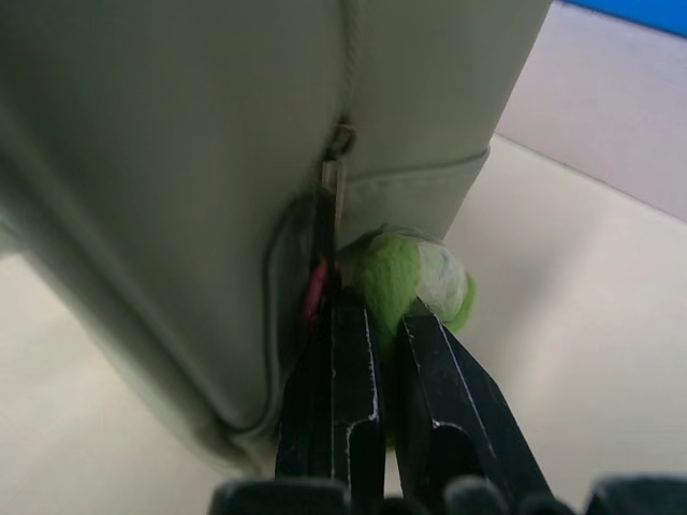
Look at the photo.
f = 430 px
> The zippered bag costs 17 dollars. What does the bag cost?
The bag costs 17 dollars.
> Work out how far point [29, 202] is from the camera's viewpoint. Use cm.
5.9
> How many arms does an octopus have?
Eight
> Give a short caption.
Gripper at a zippered fabric bag
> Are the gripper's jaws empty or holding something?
Holding something
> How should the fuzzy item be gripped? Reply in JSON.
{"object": "fuzzy green and white item", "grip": "gentle but secure", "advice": "close the jaws softly and avoid snagging the nearby zipper pull"}
